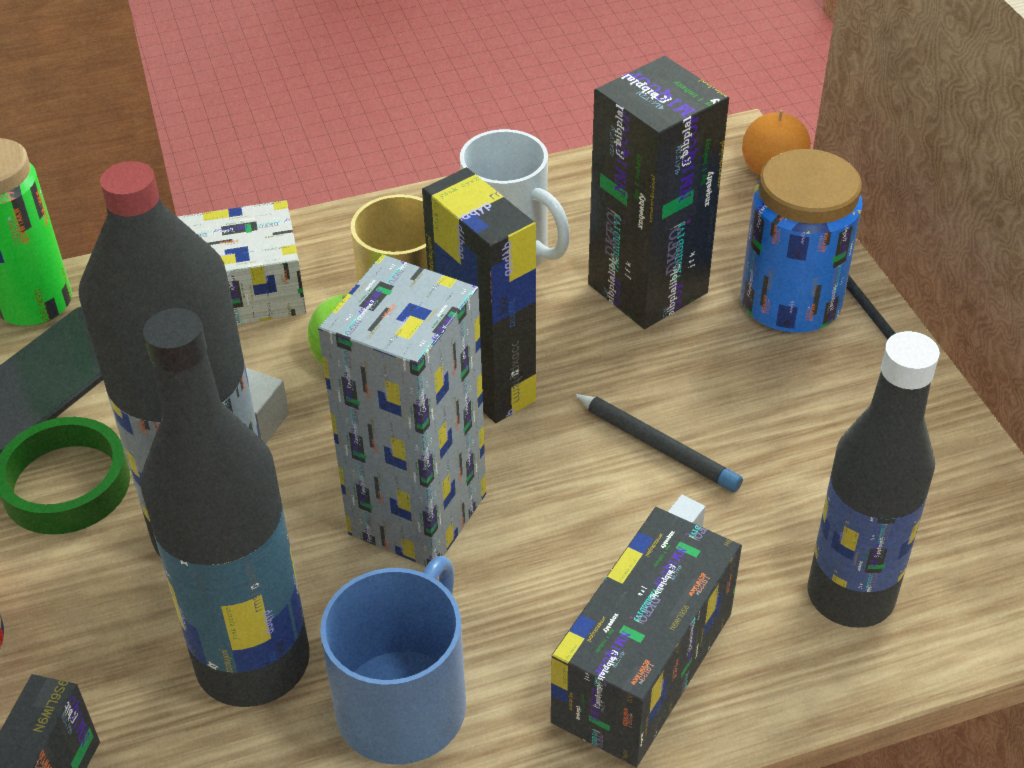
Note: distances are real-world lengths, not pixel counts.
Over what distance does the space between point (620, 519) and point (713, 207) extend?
0.867 ft

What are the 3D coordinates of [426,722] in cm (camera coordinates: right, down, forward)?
(-5.2, 20.5, 91.0)

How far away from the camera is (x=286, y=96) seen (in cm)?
300.2

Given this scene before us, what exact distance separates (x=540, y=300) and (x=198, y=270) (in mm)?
405

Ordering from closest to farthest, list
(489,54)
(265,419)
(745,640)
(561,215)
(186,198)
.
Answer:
(745,640)
(265,419)
(561,215)
(186,198)
(489,54)

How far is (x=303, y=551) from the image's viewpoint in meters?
1.053

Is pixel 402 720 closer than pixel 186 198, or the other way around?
pixel 402 720

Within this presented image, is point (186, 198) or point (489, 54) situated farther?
point (489, 54)

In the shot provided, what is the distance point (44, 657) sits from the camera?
99.4cm

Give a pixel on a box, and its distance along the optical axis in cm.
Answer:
(643, 635), 90.8 cm

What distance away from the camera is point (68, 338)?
3.916ft

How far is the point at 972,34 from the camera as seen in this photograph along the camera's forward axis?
1172mm

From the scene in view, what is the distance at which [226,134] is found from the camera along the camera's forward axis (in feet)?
9.570

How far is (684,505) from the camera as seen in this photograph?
40.94 inches

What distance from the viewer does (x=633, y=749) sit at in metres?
0.919

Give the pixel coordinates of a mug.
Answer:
(394, 645)

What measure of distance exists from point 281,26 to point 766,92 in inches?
40.47

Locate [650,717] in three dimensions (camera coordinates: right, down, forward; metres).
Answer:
(0.084, 0.202, 0.911)

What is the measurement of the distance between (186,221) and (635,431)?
40.5 centimetres
